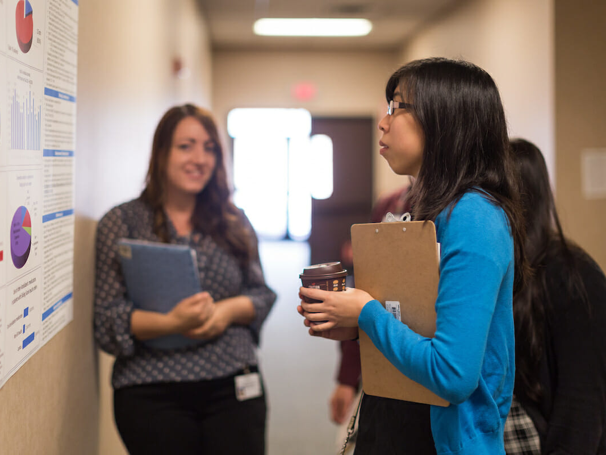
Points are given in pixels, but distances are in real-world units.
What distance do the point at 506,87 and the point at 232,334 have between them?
12.5ft

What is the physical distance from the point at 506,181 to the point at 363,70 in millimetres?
7009

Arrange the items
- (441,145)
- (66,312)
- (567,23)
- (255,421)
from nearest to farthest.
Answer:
(441,145)
(66,312)
(255,421)
(567,23)

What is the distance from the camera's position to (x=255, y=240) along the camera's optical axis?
1.87 metres

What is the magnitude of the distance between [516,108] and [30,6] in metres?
4.03

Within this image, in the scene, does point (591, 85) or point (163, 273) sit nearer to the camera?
point (163, 273)

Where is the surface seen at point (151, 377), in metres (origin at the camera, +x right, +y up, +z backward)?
(-0.45, -0.44, -1.57)

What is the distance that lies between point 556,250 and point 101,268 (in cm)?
129

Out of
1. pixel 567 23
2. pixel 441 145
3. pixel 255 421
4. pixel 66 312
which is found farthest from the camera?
pixel 567 23

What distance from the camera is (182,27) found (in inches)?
171

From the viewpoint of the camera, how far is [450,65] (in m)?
1.03

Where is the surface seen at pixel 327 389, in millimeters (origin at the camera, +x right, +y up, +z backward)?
(181, -1170, -3854)

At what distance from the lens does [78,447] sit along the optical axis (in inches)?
63.3

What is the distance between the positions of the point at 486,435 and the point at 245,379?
0.87 meters

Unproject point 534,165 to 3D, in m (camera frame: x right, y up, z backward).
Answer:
(0.59, 0.16, -1.36)

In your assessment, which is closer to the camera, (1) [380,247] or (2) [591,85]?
(1) [380,247]

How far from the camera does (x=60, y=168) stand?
131 cm

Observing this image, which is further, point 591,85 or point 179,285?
point 591,85

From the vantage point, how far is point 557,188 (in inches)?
147

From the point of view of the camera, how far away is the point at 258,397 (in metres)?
1.68

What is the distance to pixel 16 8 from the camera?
980 millimetres

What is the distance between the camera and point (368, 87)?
7.66m

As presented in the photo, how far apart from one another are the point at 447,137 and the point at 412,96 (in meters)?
0.10
